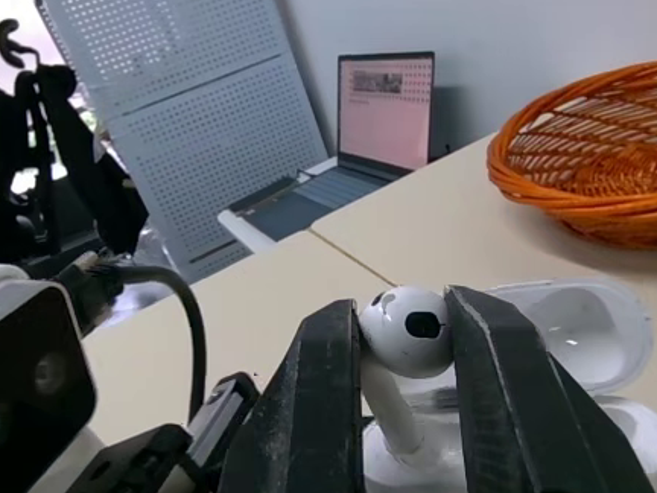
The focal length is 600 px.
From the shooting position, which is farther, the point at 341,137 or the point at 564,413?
the point at 341,137

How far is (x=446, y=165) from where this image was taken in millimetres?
743

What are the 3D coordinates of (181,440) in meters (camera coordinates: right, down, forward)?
(-0.039, 0.052, 0.160)

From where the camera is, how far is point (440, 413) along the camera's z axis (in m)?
0.110

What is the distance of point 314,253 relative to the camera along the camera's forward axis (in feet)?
2.154

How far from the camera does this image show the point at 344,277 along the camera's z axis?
1.918 ft

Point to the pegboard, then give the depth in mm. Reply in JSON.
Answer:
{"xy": [139, 26], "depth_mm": 1314}

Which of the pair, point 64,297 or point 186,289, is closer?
point 64,297

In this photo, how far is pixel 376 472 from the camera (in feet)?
0.360

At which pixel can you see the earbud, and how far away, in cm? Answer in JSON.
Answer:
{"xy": [408, 333], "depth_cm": 9.5}

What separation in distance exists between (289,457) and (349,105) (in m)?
1.171

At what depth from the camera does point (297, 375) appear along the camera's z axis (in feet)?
0.247

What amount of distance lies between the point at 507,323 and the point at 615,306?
0.040m

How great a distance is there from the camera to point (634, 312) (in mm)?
107

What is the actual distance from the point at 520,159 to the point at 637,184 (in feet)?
0.356

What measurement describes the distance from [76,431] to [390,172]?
0.966m

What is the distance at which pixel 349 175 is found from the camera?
46.46 inches

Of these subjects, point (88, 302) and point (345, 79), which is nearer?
point (88, 302)

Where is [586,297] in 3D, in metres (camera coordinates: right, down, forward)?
(0.049, 0.010, 0.110)
